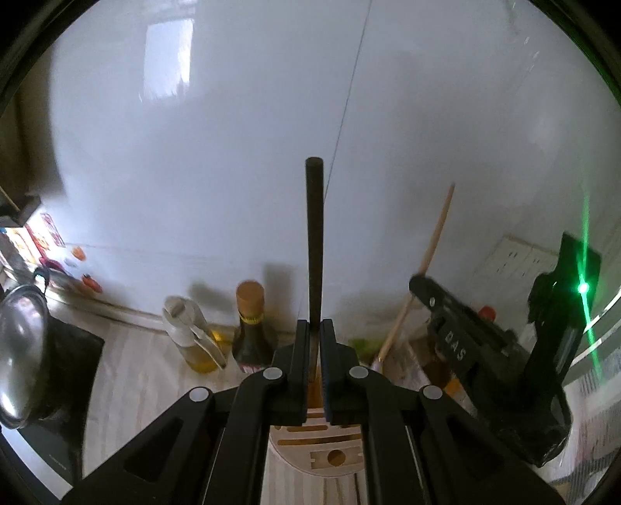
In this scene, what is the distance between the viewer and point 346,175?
19.6 cm

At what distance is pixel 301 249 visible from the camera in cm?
25.7

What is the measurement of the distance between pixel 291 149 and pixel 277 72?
0.07 m

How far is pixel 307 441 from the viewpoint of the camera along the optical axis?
0.564 ft

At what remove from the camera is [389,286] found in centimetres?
30.2

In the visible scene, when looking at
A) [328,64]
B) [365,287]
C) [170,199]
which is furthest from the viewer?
[365,287]

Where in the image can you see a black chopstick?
(314,241)

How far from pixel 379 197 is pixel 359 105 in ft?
0.29

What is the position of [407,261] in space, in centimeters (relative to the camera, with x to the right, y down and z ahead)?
(11.5, -0.1, 27.0)

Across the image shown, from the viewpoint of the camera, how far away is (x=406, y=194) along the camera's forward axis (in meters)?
0.21

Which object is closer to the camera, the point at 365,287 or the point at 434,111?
the point at 434,111

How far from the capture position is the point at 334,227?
0.24m

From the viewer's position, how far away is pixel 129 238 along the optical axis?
0.24 m

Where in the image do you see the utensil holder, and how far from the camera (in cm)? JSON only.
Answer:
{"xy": [326, 447], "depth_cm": 17.0}

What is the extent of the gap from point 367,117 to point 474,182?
130 mm

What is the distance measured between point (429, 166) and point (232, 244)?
0.706 ft

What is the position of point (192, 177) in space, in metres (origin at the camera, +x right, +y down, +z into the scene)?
(-0.111, -0.079, 0.192)

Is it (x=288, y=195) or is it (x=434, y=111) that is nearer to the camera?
(x=434, y=111)

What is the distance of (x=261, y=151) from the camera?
179mm
